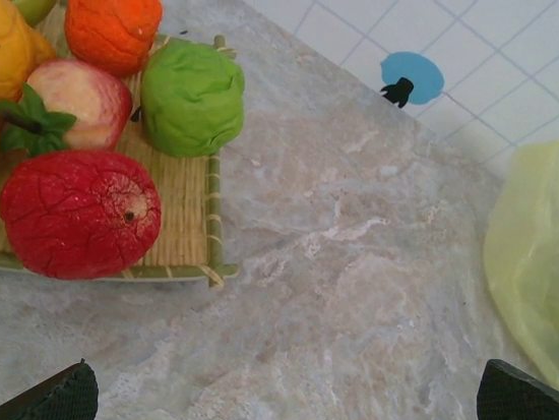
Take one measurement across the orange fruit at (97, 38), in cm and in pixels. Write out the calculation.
True size ≈ 5.2 cm
Edge pixels: (66, 38), (153, 38)
Size in the image = 153 − 66 = 87 px
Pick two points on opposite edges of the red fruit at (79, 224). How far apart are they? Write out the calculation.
True size ≈ 5.7 cm
Edge pixels: (79, 151), (79, 278)
Size in the image = 278 − 151 = 127 px
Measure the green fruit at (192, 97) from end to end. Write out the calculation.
True size ≈ 6.7 cm
Edge pixels: (192, 43), (192, 156)
Size in the image = 156 − 43 = 113 px
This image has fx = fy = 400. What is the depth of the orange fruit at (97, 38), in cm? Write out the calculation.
Distance = focal length × true size / size in the image = 400 × 5.2 / 87 = 23.9 cm
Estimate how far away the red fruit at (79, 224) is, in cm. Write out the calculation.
Distance = focal length × true size / size in the image = 400 × 5.7 / 127 = 18.0 cm
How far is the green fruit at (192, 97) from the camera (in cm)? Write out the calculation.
Distance = focal length × true size / size in the image = 400 × 6.7 / 113 = 23.7 cm
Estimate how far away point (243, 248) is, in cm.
28.9
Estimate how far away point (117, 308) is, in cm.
22.5
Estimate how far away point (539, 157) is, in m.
0.413
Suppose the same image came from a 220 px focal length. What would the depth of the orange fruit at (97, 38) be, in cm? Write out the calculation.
Distance = focal length × true size / size in the image = 220 × 5.2 / 87 = 13.1 cm
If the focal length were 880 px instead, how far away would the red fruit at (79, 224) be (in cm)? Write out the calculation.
Distance = focal length × true size / size in the image = 880 × 5.7 / 127 = 39.5 cm
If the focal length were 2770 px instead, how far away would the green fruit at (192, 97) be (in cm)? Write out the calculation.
Distance = focal length × true size / size in the image = 2770 × 6.7 / 113 = 164.2 cm
